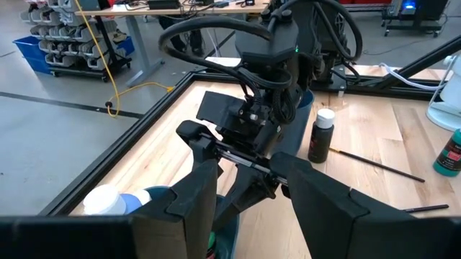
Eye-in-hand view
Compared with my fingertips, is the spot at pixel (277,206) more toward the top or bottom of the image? bottom
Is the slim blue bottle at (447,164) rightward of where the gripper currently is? yep
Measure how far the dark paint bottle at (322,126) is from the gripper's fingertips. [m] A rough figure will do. 0.30
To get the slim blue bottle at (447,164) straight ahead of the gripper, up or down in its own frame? down
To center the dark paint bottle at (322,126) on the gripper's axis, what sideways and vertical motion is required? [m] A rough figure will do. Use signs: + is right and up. (0.13, -0.06)
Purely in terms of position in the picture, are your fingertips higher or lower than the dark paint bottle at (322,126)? lower
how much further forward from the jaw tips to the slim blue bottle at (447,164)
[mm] 230
